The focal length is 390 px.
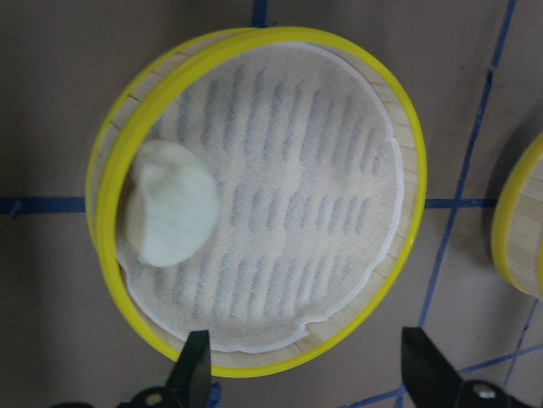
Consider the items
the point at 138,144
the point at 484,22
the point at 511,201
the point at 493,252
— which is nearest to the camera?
the point at 138,144

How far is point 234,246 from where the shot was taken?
269 mm

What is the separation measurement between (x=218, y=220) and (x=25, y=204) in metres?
0.11

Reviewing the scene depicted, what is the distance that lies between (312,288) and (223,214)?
0.342ft

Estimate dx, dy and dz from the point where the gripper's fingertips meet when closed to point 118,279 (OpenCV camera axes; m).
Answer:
(-0.091, -0.020, 0.039)

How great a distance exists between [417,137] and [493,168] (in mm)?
197

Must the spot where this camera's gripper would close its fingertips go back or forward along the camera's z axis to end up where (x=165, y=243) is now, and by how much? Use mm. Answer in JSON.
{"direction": "forward", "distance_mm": 77}

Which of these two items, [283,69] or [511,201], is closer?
[283,69]

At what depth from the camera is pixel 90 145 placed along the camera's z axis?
23.2cm

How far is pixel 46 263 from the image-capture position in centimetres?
24.3

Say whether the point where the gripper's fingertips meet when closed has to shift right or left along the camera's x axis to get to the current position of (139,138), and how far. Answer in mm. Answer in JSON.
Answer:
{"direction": "left", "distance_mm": 74}

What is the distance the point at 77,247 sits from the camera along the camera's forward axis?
0.25 metres

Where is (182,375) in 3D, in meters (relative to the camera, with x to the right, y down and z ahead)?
(-0.027, 0.051, 0.118)

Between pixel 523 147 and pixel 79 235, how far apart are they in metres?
0.44

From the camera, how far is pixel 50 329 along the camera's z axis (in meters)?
0.26

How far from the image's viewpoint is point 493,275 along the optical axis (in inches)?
19.10

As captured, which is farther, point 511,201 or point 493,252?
point 493,252

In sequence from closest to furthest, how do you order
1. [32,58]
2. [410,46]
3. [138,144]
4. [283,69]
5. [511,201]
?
[138,144], [32,58], [283,69], [410,46], [511,201]

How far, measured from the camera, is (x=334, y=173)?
28.8cm

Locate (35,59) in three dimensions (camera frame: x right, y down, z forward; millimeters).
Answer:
(-125, -77, 206)

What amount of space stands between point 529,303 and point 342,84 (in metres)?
0.48

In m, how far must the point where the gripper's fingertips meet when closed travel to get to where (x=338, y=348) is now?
0.26

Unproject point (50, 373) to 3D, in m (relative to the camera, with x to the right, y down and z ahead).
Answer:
(-0.153, 0.115, 0.268)

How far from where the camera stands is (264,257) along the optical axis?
0.930 feet

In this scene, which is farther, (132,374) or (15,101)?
(132,374)

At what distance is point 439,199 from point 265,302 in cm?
21.0

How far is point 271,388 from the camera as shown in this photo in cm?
37.1
